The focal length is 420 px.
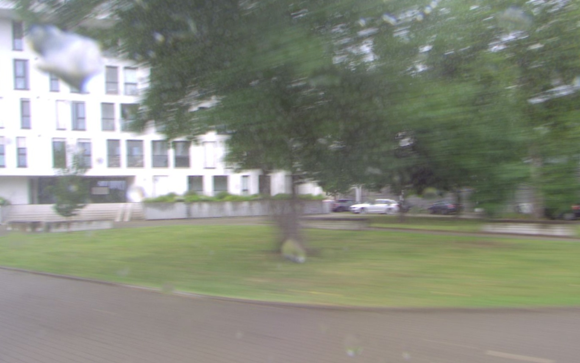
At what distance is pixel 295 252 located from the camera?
1009 cm

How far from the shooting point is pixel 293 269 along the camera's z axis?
797 centimetres

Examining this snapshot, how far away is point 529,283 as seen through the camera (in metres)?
5.82

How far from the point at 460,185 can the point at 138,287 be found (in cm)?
908

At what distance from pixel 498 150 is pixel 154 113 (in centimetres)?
803

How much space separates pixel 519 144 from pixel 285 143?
7.13m

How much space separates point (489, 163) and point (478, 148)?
1141 mm

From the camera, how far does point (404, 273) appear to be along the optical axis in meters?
7.10

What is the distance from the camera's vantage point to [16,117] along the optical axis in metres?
35.3

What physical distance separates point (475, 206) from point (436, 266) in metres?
3.44

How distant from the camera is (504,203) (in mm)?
10783

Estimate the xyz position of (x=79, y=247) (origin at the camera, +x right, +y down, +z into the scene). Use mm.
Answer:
(-6325, 1953, 13211)

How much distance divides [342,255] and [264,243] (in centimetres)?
375

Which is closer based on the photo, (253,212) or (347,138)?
(347,138)

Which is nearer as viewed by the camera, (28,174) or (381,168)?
(381,168)

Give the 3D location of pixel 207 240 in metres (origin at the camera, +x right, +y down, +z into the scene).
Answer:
(-2.70, 1.90, 14.05)

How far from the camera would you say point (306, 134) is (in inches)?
371

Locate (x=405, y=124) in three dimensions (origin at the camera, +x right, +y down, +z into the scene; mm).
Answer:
(2214, -1044, 7885)

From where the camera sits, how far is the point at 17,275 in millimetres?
8583

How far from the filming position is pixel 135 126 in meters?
8.11

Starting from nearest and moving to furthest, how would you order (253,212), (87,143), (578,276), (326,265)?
1. (578,276)
2. (326,265)
3. (253,212)
4. (87,143)

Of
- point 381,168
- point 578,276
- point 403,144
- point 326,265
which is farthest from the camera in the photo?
point 403,144
